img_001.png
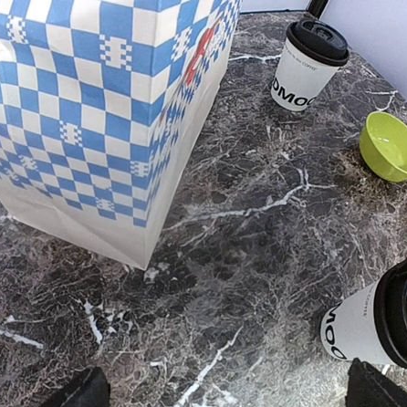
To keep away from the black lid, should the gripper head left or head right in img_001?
left
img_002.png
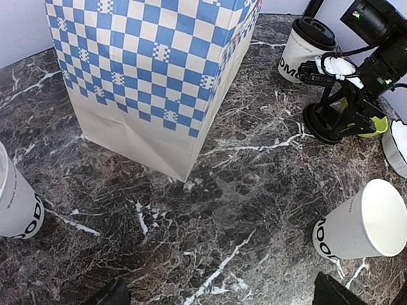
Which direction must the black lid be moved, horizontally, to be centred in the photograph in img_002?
left
